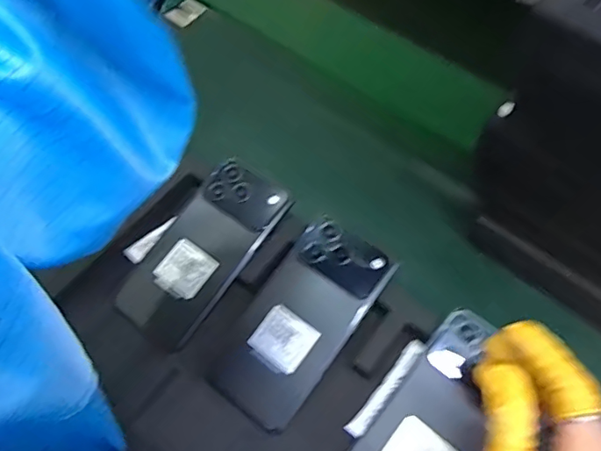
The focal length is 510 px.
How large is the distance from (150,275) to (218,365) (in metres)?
0.094

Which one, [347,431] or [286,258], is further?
[286,258]

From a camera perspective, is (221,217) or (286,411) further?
(221,217)

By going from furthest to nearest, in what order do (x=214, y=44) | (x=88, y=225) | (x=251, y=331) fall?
1. (x=214, y=44)
2. (x=251, y=331)
3. (x=88, y=225)

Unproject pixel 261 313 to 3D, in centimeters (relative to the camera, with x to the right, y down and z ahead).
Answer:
(-3.0, 6.8, 39.5)

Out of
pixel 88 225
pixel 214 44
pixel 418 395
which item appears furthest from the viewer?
pixel 214 44

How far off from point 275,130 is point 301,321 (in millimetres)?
422

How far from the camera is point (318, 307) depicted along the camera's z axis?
1.274 ft

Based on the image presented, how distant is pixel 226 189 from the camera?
430mm

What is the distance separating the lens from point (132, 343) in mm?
395

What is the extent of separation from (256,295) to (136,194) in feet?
0.689

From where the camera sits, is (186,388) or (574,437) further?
(186,388)

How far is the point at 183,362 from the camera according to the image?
386 mm

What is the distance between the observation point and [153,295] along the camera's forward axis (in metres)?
0.410

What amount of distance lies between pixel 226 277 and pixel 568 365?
0.249m

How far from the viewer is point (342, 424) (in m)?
0.373

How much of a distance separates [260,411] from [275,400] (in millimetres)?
14

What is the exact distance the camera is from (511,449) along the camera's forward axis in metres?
0.244

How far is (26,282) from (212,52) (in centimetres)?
52.9

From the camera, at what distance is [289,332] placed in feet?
1.263

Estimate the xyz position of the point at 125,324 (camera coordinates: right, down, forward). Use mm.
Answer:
(-140, 79, 406)

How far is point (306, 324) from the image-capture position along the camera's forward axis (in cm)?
38.5

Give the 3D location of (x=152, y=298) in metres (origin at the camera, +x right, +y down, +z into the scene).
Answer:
(-0.119, 0.059, 0.410)
